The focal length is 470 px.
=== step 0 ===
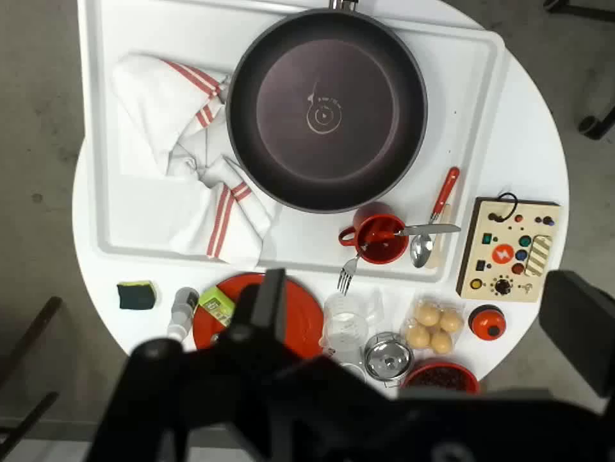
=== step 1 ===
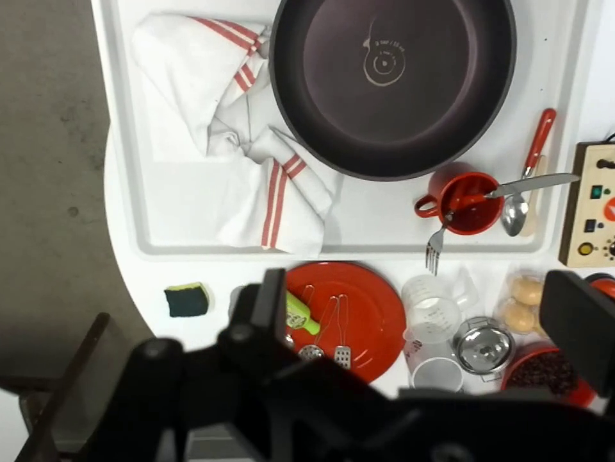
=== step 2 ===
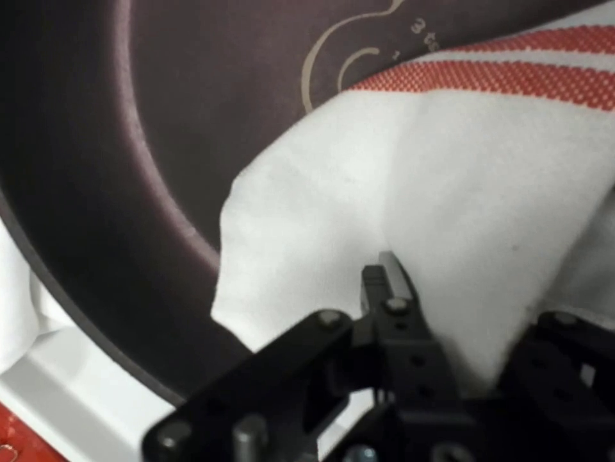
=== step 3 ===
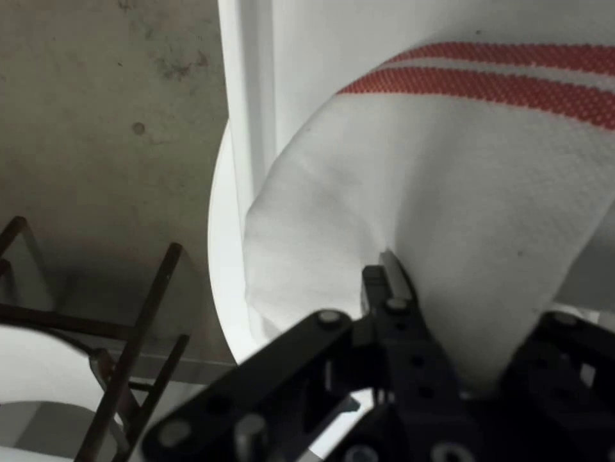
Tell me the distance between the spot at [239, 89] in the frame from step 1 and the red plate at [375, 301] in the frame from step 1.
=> 15.3 inches.
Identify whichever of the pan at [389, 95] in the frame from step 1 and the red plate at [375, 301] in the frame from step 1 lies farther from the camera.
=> The red plate.
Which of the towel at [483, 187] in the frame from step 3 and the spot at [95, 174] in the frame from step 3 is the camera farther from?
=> The spot at [95, 174] in the frame from step 3.
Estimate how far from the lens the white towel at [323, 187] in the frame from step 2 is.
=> 6.7 inches.
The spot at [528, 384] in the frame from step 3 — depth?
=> 3.6 inches.
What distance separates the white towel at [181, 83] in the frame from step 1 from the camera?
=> 24.1 inches.
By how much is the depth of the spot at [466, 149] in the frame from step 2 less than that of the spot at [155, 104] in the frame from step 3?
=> 40.9 inches.
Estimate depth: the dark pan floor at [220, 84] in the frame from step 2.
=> 7.8 inches.
